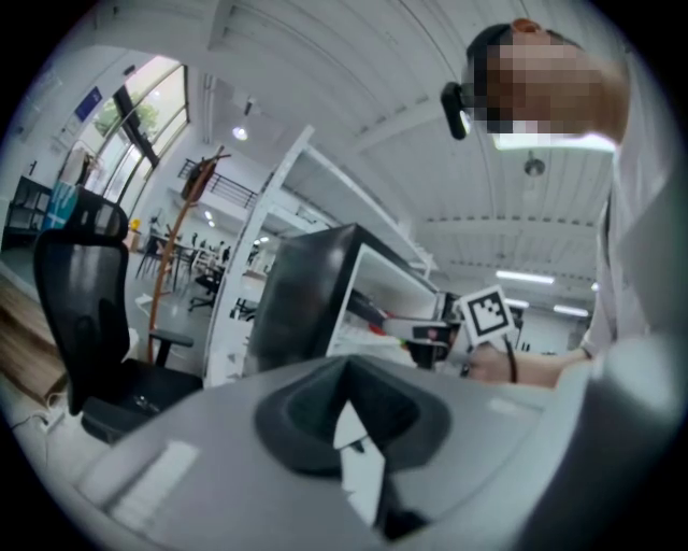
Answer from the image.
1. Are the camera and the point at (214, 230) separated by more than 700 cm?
no
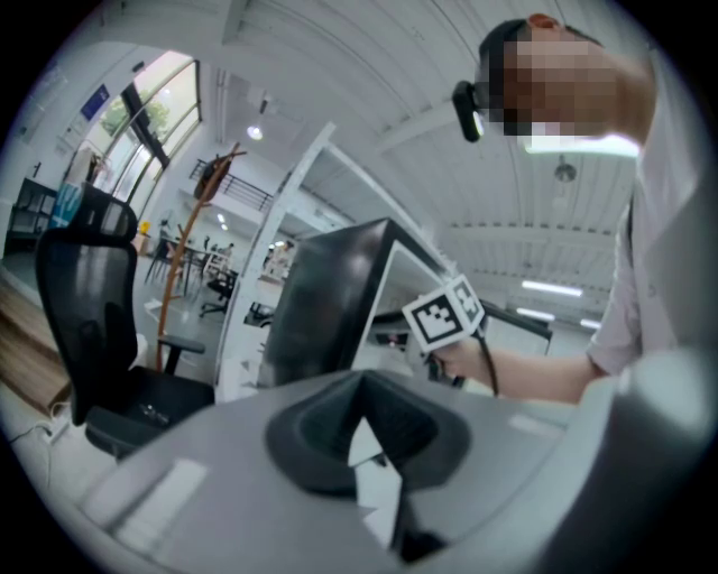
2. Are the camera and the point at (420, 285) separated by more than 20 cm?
yes
